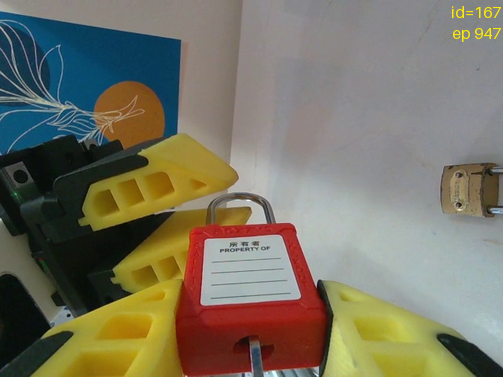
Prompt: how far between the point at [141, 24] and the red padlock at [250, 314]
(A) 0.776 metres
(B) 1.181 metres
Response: (A)

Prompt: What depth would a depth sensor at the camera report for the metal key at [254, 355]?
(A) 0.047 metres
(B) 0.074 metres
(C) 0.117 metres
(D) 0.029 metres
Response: (B)

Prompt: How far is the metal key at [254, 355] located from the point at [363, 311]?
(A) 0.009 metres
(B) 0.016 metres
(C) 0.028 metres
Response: (C)

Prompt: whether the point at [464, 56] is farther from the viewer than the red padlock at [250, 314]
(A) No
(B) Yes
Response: (B)

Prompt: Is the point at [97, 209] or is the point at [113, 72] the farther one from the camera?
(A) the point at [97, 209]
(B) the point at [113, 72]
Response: (B)

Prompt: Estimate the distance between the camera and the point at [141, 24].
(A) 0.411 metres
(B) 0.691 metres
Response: (B)

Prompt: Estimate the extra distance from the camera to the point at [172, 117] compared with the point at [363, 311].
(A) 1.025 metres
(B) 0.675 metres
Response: (B)

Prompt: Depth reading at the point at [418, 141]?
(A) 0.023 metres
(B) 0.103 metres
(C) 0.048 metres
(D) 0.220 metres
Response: (D)

